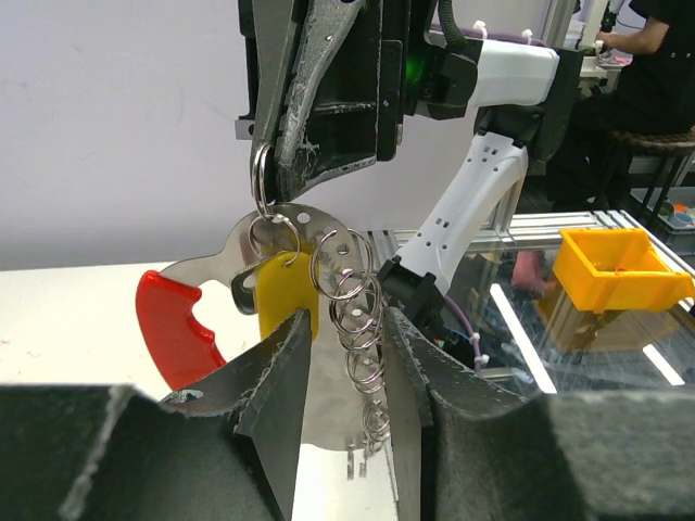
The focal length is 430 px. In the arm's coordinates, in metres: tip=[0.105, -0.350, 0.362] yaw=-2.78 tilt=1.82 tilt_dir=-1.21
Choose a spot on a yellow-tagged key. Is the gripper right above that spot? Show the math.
Yellow-tagged key: pixel (286, 290)
Going straight down, the gripper lands at: (348, 343)
Error right in the image ≈ -0.020 m
Error up in the image ≈ -0.007 m, ignoring height (the point only appears above the landing spot because of the viewpoint)
Image right, in the arm's axes = (cos(yaw), sin(yaw)) = (cos(-2.78), sin(-2.78)) = (-0.935, -0.354)
Image up, in the arm's axes = (-sin(yaw), cos(yaw)) = (0.354, -0.935)
Move = error right × image right + error up × image up = -0.020 × (-0.935, -0.354) + (-0.007) × (0.354, -0.935) = (0.016, 0.014) m
Target = tip + move = (0.105, -0.350) + (0.016, 0.014) = (0.121, -0.336) m
Length of the move = √(0.016² + 0.014²) = 0.021 m
Lined up (within 0.02 m)? 0.021 ≥ 0.02, so no
